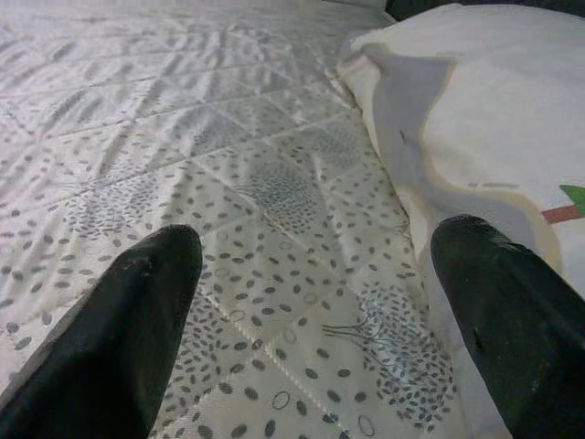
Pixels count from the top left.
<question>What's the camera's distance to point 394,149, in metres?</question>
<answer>0.402 metres</answer>
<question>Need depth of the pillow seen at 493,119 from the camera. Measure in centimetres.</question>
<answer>28.0 centimetres</answer>
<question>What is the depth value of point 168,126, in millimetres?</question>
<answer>426 millimetres</answer>
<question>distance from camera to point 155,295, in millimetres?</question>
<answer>71 millimetres</answer>
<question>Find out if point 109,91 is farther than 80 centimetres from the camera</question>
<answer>no</answer>
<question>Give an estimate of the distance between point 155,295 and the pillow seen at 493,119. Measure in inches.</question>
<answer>11.3 inches</answer>
